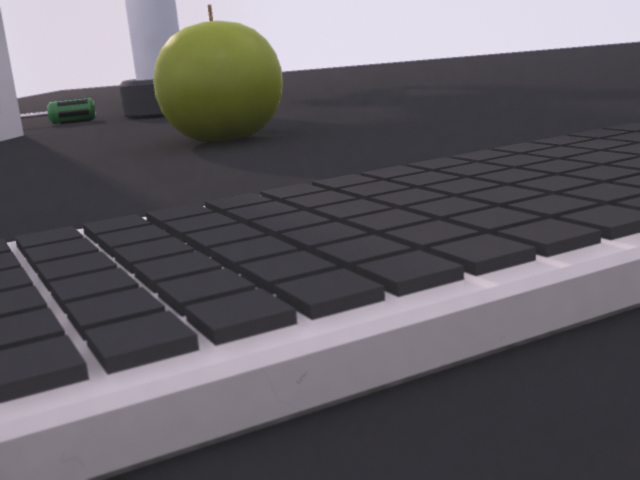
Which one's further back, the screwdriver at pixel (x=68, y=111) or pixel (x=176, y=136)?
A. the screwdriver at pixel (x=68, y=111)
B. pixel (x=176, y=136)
A
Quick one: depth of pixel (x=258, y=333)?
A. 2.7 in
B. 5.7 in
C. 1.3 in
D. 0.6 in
B
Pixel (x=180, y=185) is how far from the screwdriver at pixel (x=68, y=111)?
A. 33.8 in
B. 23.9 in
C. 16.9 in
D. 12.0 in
C
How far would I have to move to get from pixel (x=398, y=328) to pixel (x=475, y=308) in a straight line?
0.7 in
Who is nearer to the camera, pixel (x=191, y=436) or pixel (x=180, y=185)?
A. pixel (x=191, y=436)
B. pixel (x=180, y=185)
A
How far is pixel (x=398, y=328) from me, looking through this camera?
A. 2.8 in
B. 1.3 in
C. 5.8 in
C
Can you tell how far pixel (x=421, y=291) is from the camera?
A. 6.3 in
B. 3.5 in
A
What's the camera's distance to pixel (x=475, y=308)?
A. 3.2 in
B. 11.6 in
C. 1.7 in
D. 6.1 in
D
